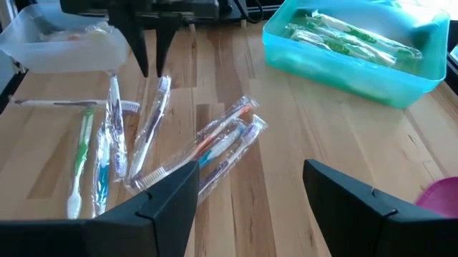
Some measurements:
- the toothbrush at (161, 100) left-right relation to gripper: left
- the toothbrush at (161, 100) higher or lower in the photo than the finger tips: higher
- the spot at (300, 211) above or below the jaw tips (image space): below
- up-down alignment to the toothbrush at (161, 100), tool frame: 33 millimetres down
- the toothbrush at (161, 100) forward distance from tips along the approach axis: 268 millimetres
